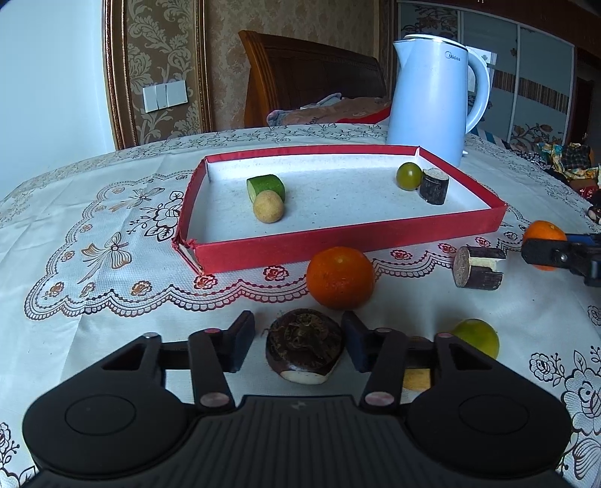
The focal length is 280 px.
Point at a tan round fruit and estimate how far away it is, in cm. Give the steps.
Pixel: (268, 207)
Edge pixels: (268, 190), (268, 223)
Size in the image = 223 - 190 = 33 px
Actual size ≈ 3.0 cm
Depth = focal length * actual size / size in the image = 280 * 3.0 / 33 = 25.5 cm
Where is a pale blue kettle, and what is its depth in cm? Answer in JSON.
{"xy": [431, 117], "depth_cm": 39.0}
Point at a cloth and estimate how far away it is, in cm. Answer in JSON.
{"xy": [97, 221], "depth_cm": 27.5}
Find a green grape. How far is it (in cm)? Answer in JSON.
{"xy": [409, 173], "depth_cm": 30.4}
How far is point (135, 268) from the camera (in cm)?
20.8
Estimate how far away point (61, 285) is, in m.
0.19
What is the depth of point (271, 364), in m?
0.13
